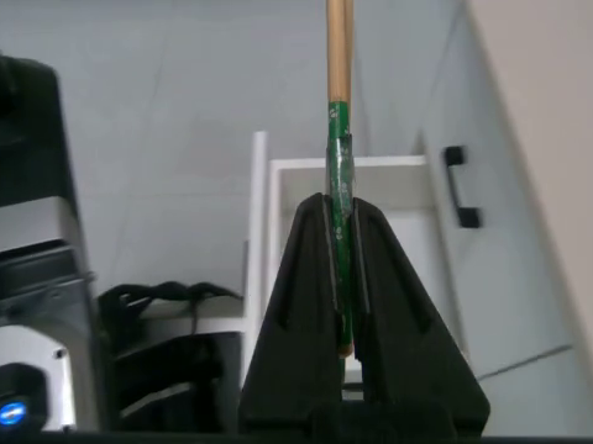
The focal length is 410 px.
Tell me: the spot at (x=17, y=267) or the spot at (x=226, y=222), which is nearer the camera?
The spot at (x=17, y=267).
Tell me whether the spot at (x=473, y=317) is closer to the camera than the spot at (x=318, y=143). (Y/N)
Y.
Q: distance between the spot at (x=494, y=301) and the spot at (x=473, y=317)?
5.8 cm.
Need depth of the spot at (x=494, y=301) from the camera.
36.8 cm.
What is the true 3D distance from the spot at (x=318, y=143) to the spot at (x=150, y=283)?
65.3 cm.
